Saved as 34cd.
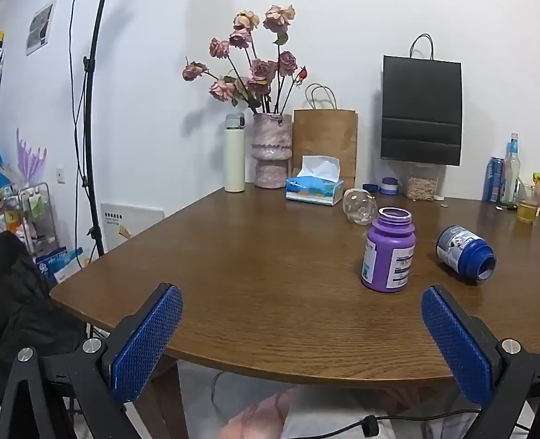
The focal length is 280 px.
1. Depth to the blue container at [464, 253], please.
32.9 cm
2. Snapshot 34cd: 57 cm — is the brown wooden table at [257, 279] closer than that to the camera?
yes
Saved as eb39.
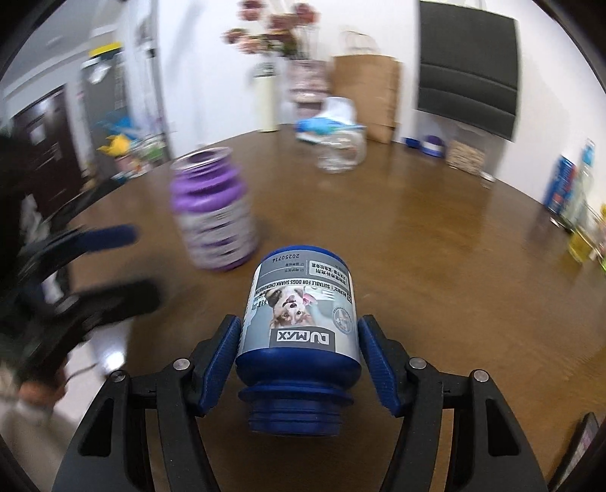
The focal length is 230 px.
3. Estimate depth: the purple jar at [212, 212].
16.5 cm
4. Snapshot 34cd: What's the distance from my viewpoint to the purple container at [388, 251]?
31.2 cm
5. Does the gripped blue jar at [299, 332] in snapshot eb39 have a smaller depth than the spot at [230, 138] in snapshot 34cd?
yes
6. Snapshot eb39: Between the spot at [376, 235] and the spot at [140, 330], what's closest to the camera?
the spot at [140, 330]
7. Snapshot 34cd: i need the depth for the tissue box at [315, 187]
71.7 cm
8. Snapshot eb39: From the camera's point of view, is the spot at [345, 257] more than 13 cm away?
yes
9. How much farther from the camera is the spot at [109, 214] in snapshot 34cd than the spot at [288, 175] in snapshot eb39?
89.2 cm
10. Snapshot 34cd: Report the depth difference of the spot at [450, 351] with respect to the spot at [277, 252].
-37.5 cm
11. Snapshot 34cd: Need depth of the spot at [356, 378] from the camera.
20.6 cm
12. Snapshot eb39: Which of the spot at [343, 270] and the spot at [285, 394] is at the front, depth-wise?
the spot at [285, 394]
